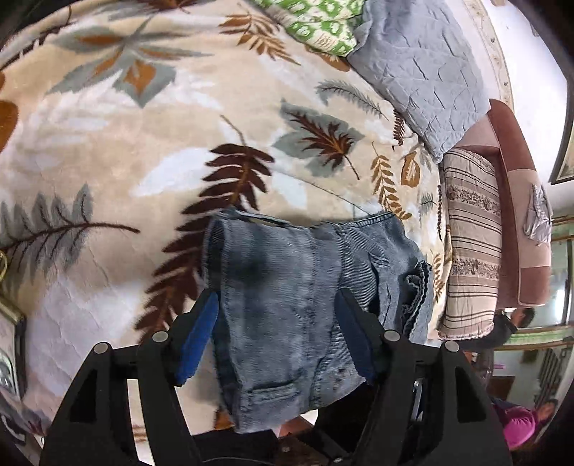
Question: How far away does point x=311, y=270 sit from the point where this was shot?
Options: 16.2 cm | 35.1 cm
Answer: 16.2 cm

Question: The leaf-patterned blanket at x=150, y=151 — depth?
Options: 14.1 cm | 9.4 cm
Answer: 14.1 cm

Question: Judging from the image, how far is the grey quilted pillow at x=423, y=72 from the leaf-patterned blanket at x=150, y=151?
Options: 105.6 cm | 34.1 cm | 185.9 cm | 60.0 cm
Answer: 60.0 cm

